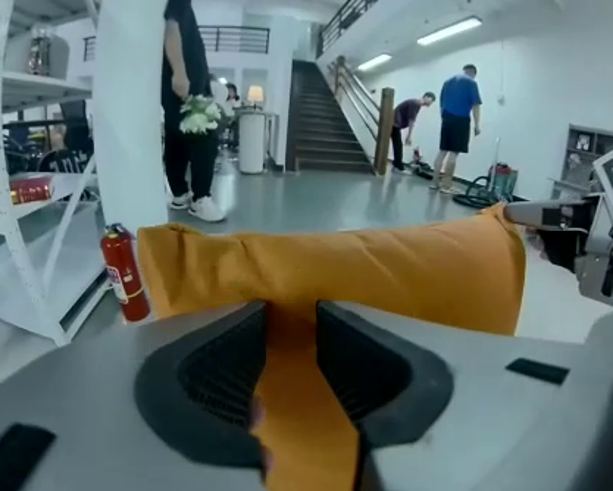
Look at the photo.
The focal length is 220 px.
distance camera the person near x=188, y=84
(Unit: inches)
I'd estimate 30.5 inches.
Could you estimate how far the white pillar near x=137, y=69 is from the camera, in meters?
The depth is 0.551 meters.
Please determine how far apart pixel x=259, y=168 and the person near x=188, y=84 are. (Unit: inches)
I get 67.4 inches.
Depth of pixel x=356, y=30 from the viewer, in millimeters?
It's 2842 millimeters away.
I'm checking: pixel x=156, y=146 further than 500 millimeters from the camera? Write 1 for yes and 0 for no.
1
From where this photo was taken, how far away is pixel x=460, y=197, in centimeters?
I'd say 209.1 centimeters.
